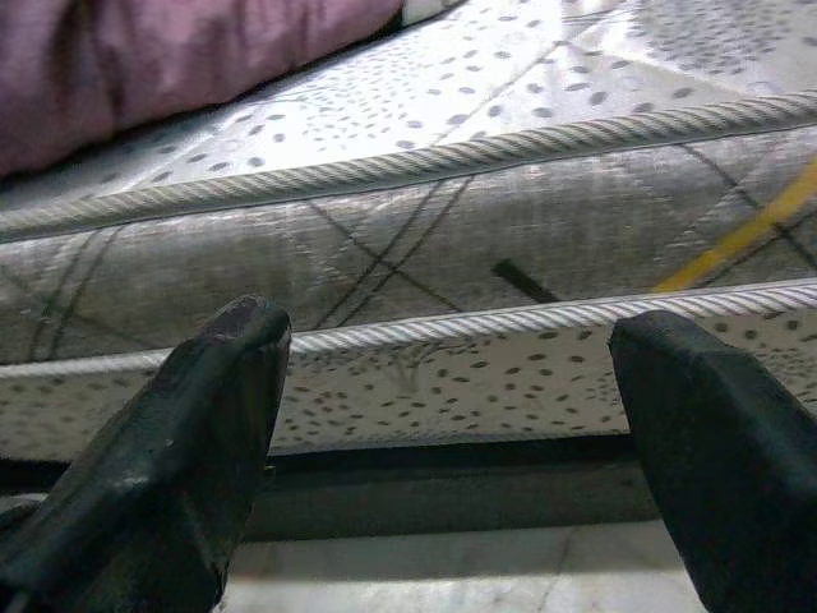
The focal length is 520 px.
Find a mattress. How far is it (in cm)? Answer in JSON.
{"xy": [577, 156], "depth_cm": 18.6}
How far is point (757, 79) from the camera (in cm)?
18.8
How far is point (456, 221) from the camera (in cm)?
19.6
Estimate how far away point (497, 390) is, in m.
0.26
